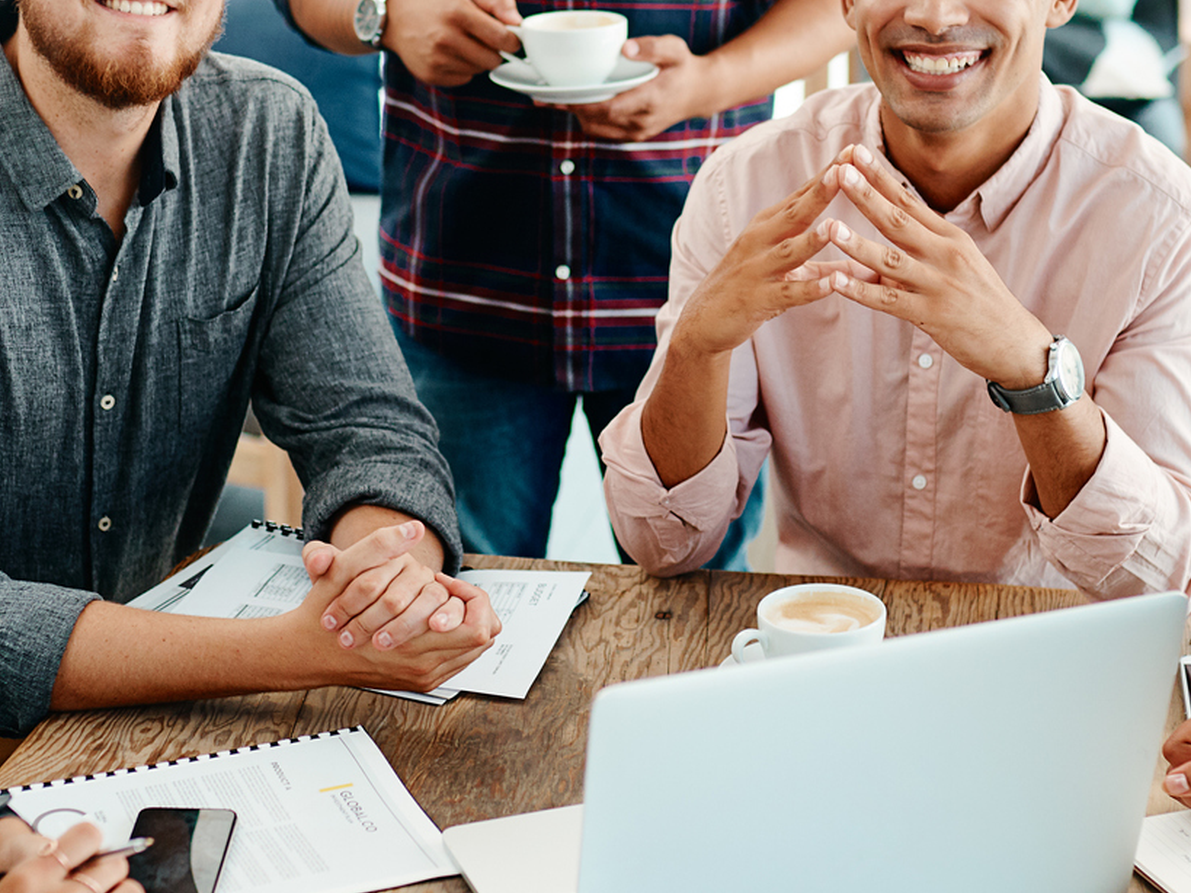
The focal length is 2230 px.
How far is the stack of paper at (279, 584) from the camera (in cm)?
179.0
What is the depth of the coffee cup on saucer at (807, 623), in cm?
152.1
